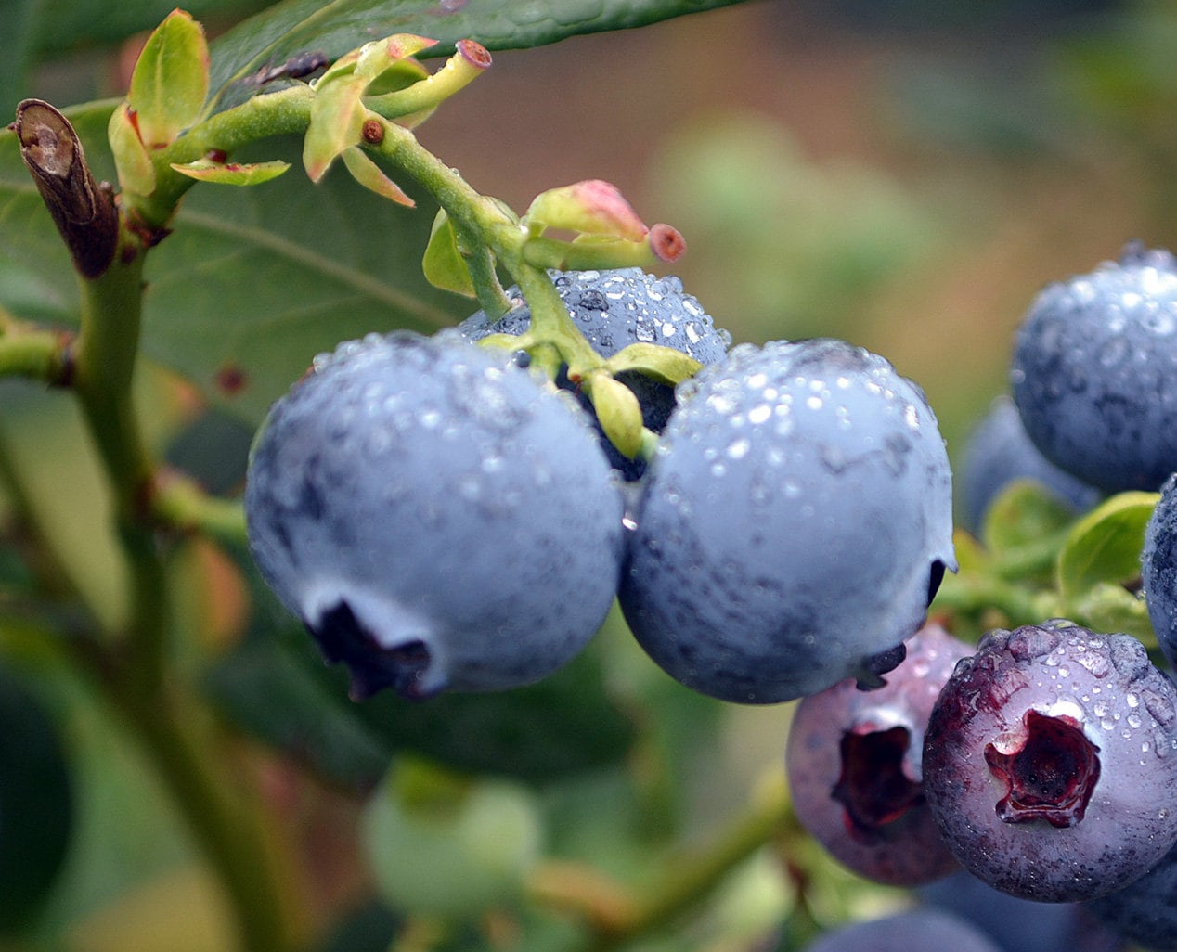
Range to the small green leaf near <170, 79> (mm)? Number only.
90

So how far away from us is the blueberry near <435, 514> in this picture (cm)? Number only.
7.6

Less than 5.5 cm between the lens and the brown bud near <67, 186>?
No.

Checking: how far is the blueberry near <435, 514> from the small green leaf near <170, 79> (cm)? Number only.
2.8

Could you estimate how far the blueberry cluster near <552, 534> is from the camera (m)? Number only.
0.077

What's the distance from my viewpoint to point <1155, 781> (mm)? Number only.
85

